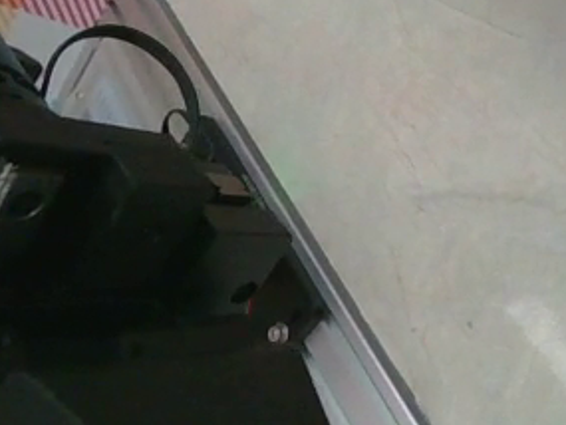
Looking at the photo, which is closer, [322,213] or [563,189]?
[563,189]

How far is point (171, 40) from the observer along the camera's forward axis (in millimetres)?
654

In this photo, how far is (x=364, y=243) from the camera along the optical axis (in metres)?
0.468

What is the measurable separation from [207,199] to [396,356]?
0.314 m

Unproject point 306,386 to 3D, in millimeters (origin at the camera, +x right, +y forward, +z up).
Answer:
(5, 148, -33)

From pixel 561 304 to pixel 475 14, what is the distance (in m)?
0.166

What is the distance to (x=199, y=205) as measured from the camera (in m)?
0.146

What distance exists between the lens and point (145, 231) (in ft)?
0.465

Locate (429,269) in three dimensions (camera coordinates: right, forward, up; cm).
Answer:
(8.1, 43.0, -3.1)

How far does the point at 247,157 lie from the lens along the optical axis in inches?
21.97

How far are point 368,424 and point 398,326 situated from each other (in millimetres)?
59

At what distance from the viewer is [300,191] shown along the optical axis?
0.514 meters

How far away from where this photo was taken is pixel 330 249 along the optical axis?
487 mm

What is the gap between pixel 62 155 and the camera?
12.9 centimetres

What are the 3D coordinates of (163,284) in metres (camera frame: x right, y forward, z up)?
(-0.023, 0.155, -0.014)

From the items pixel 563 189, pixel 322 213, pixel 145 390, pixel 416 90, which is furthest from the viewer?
pixel 322 213

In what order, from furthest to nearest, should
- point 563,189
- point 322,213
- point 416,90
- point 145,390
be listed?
point 322,213 → point 416,90 → point 563,189 → point 145,390

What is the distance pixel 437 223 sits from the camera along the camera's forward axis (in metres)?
0.429

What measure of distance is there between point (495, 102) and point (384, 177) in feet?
0.271

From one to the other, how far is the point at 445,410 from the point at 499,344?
1.89 inches

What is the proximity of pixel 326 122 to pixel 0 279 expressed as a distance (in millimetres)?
384
